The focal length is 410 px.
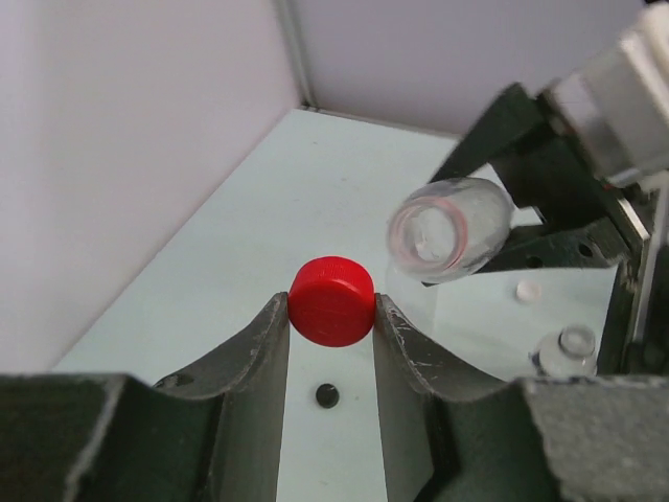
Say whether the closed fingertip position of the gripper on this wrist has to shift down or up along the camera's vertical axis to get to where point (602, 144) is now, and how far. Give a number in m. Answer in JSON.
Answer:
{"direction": "up", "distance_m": 0.054}

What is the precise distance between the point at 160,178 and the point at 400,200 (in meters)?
0.423

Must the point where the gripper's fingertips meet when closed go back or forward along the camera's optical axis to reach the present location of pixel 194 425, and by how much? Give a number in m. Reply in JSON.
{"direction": "back", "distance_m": 0.101}

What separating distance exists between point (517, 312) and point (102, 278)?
64.6 cm

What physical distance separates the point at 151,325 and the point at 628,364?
67.3 centimetres

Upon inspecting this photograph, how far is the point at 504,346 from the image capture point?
536 mm

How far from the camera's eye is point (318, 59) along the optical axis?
911 millimetres

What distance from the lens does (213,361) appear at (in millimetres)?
87

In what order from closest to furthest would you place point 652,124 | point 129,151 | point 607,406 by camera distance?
point 607,406 < point 652,124 < point 129,151

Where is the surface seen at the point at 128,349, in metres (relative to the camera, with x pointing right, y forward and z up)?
(-0.326, 0.629, -0.149)

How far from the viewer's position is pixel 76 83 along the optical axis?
0.551 metres

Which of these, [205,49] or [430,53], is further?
[430,53]

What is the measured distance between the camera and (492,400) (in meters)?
0.041

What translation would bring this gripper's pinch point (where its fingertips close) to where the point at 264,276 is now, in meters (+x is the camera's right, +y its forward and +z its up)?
(-0.118, 0.523, -0.019)

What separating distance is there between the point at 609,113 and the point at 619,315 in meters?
0.519

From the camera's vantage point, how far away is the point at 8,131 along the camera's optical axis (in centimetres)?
50.1

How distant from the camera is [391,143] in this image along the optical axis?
823mm

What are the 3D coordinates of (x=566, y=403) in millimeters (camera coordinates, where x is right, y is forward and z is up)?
(18, 33, -12)

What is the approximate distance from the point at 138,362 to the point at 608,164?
649mm

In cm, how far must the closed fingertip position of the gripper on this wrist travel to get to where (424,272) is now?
5.2

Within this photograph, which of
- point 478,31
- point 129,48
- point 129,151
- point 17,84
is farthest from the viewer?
point 478,31

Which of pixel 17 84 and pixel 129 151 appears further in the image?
pixel 129 151

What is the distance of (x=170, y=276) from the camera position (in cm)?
70.5

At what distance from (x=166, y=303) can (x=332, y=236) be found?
0.298m

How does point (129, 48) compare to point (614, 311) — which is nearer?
point (614, 311)

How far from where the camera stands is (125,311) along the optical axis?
2.215 feet

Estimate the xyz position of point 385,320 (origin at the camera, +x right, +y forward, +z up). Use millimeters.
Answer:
(13, 117, -19)
